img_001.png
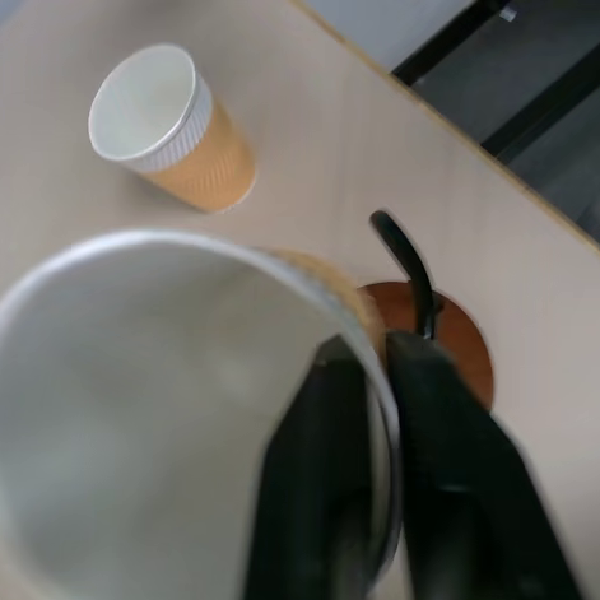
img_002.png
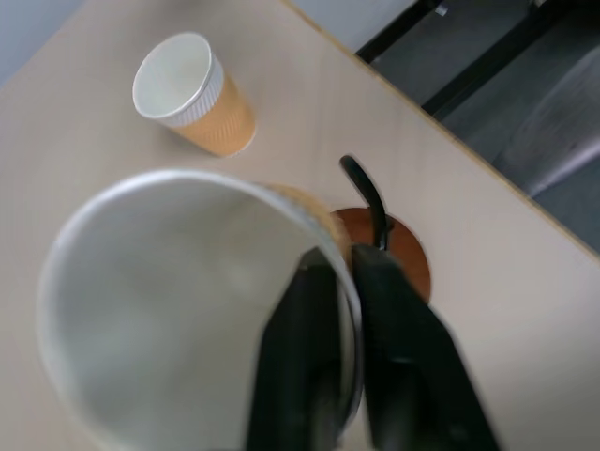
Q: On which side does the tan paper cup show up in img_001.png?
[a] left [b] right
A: [a] left
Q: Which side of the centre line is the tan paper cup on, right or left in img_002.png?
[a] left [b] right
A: [a] left
